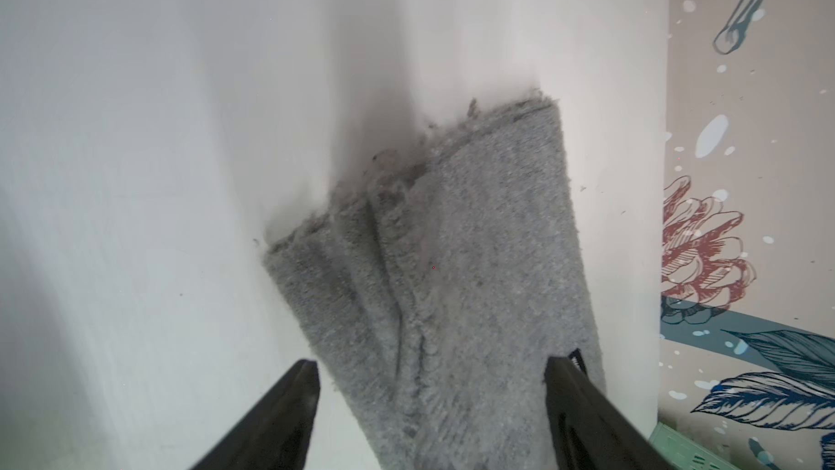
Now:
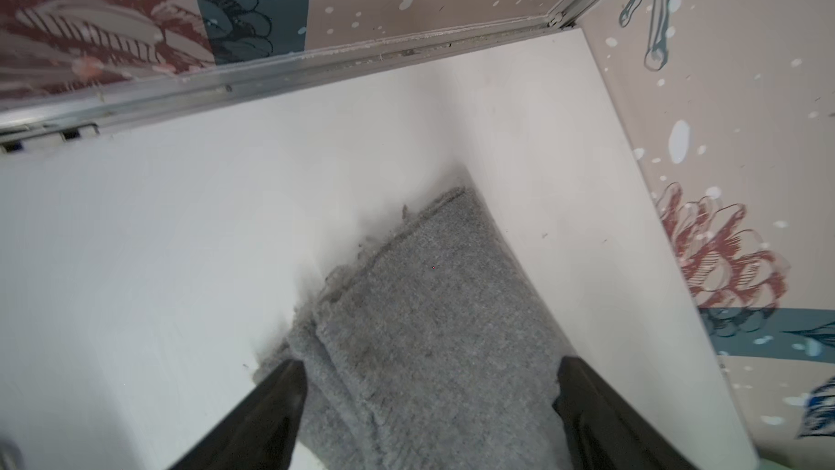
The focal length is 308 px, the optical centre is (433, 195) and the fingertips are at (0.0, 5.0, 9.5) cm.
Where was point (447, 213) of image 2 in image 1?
[532, 123]
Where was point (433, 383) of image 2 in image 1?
[476, 315]
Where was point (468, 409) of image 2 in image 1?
[499, 350]
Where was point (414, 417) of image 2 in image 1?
[455, 349]
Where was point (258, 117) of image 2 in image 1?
out of view
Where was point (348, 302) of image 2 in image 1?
[423, 192]
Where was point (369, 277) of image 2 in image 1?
[443, 169]
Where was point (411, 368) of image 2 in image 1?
[462, 294]
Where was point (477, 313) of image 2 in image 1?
[532, 250]
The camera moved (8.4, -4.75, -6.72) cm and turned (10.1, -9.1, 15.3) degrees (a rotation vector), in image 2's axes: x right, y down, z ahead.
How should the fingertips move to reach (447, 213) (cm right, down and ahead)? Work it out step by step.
Match in image 1: (532, 123)
Lens distortion: small
With the camera's turn undone = (532, 123) rotated by (-10.1, 9.1, -15.3) degrees = (568, 145)
Parallax in x = 568 - 447 = 121 px
Pixels from centre = 568 - 433 = 135 px
Depth = (focal length * move right - pixels from centre * move ahead) / parallax = (308 * 8.4 - 135 * (-6.72)) / 121 = (2587.2 - (-907.2)) / 121 = 3494.4 / 121 = 28.9 cm
Right of the camera = (x - centre x) * depth / focal length = (447 - 433) * 28.9 / 308 = 1.3 cm
Down from the camera = (y - centre y) * depth / focal length = (213 - 195) * 28.9 / 308 = 1.7 cm
Offset = (right, down, depth) - fingertips = (1.3, 1.7, 28.9) - (0.0, 5.0, 9.5) = (1.3, -3.3, 19.4) cm
Would closing now pinch that exact spot? no
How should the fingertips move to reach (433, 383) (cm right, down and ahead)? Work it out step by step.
Match in image 1: (476, 315)
Lens distortion: small
With the camera's turn undone = (476, 315) rotated by (-10.1, 9.1, -15.3) degrees = (576, 364)
Parallax in x = 576 - 433 = 143 px
Pixels from centre = 576 - 433 = 143 px
Depth = (focal length * move right - pixels from centre * move ahead) / parallax = (308 * 8.4 - 143 * (-6.72)) / 143 = (2587.2 - (-960.96)) / 143 = 3548.16 / 143 = 24.8 cm
Right of the camera: about -0.1 cm
Down from the camera: about 14.2 cm
Offset = (right, down, depth) - fingertips = (-0.1, 14.2, 24.8) - (0.0, 5.0, 9.5) = (-0.1, 9.2, 15.3) cm
Would closing now pinch that exact spot? no
